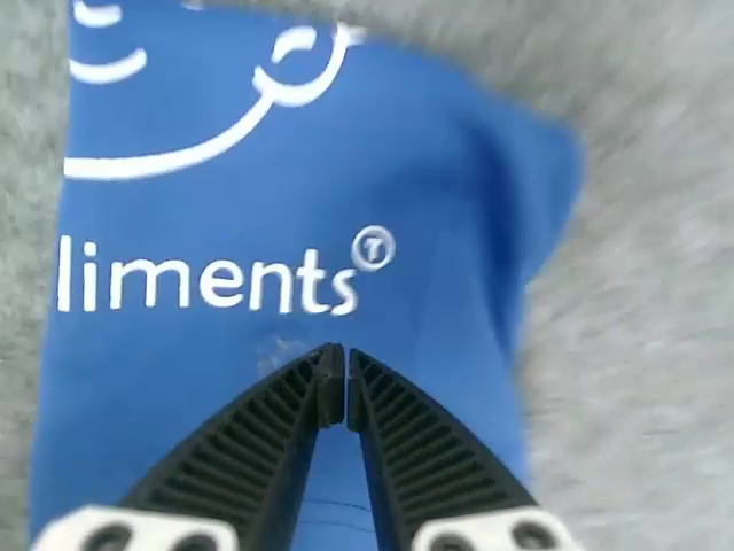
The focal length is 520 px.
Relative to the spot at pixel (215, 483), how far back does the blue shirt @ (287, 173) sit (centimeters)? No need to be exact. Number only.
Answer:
7
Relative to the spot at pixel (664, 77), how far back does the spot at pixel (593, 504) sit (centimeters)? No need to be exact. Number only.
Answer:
4
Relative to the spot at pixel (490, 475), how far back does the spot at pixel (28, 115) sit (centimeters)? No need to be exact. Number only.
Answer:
6
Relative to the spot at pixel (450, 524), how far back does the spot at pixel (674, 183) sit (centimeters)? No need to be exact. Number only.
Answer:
12
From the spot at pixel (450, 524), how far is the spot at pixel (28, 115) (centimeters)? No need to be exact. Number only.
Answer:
15
